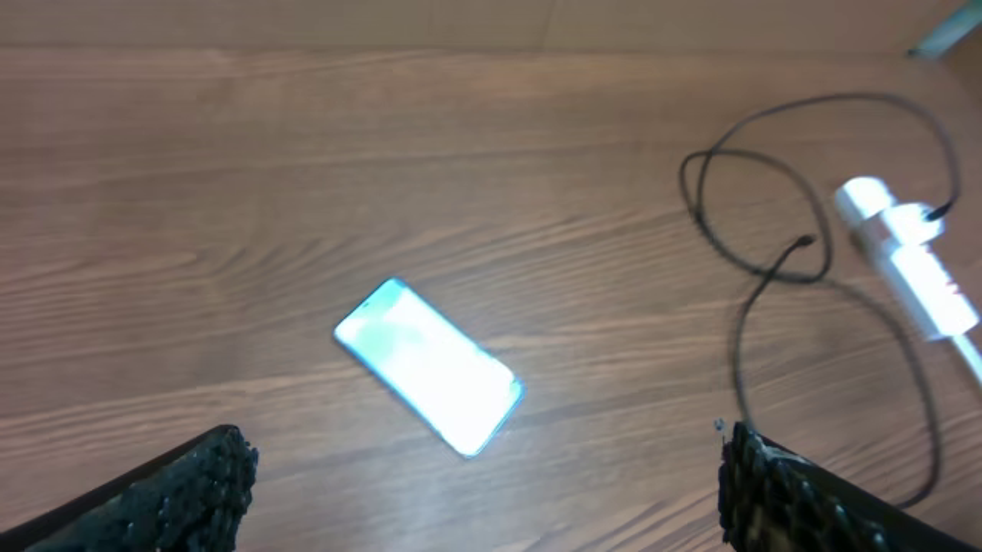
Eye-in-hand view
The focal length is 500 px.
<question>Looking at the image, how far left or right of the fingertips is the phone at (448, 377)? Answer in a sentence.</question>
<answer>The left/right displacement of the phone at (448, 377) relative to the tool tip is 3.7 cm to the left.</answer>
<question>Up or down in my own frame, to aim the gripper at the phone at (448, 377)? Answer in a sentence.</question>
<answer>For pointing at the phone at (448, 377), the required vertical shift in the gripper frame is down.</answer>
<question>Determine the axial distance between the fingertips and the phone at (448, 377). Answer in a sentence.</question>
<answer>Projected onto the approach axis, the distance from the fingertips to the phone at (448, 377) comes to 26.9 cm.</answer>
